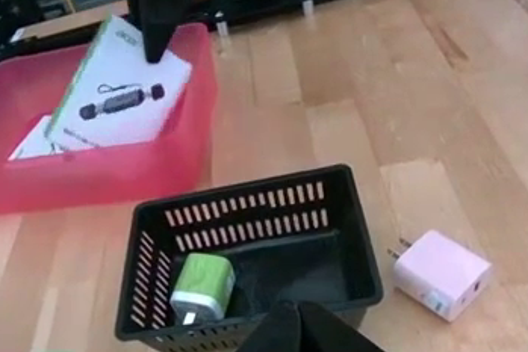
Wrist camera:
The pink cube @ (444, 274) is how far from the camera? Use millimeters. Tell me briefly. The depth of the pink cube @ (444, 274) is 292mm.
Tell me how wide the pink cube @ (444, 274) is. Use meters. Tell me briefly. The pink cube @ (444, 274) measures 0.050m across.
